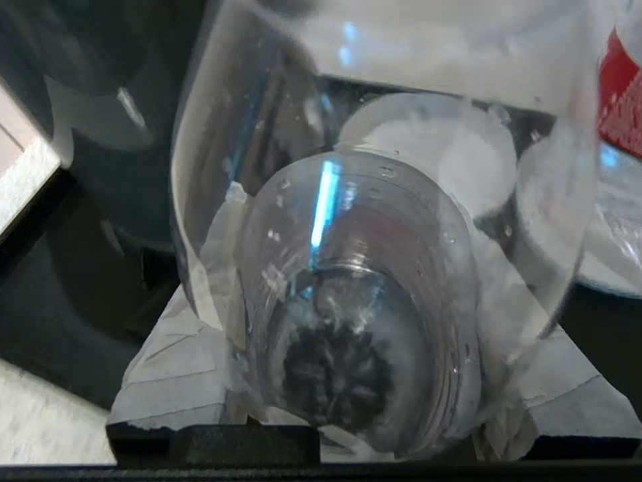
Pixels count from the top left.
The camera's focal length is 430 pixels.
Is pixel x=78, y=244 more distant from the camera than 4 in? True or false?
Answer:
true
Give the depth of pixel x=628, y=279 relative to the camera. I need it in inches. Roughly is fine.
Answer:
8 in
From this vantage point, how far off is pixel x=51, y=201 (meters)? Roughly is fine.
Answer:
0.23 m
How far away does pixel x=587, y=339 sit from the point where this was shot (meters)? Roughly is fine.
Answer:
0.20 m
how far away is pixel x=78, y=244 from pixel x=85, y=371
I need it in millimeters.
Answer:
66 mm
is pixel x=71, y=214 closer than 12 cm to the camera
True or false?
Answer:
false
